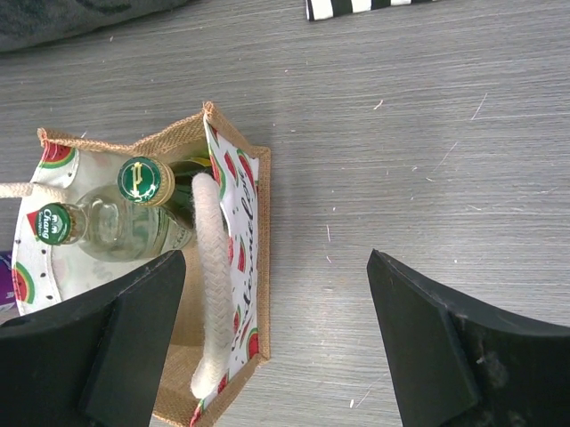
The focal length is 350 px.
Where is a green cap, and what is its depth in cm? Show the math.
Pixel: (54, 218)
Opposite edges: (53, 203), (53, 244)
Apparent span = 244 - 203 = 41 px
Physical span ≈ 2.6 cm
Depth = focal length · physical span / apparent span = 350 · 2.6 / 41 = 22.2 cm
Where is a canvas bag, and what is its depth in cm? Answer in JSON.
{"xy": [76, 165], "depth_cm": 27.0}
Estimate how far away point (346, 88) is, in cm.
35.1
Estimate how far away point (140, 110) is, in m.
0.396
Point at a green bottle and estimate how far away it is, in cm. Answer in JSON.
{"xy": [147, 181], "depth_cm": 18.5}
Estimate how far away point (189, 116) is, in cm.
38.4
